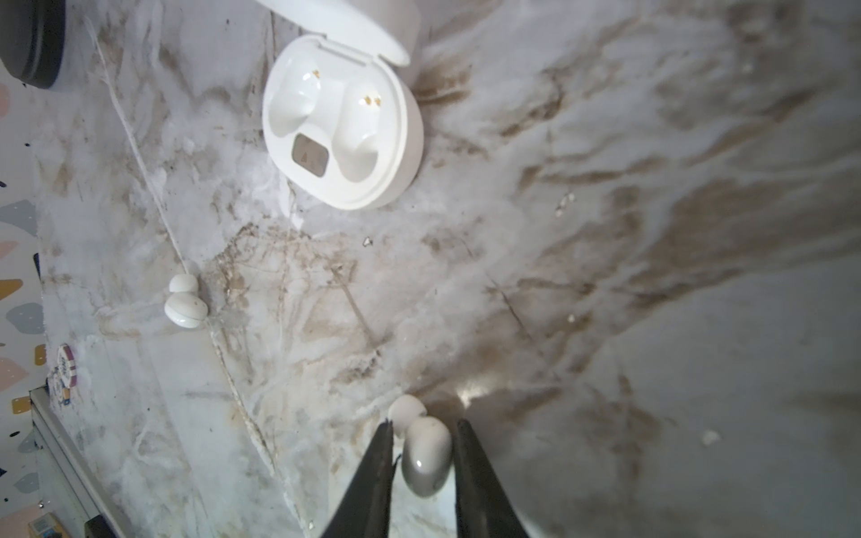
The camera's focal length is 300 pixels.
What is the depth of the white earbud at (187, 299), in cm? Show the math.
True size: about 2.5 cm
Edge pixels: (182, 326), (193, 276)
Size in pixels = sqrt((193 - 182)^2 + (326 - 276)^2) = 51 px
Depth = focal length * true size / size in pixels = 300 * 2.5 / 51 = 14.7 cm
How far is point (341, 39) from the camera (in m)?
0.088
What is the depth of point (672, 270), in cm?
6.8
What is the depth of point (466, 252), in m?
0.091
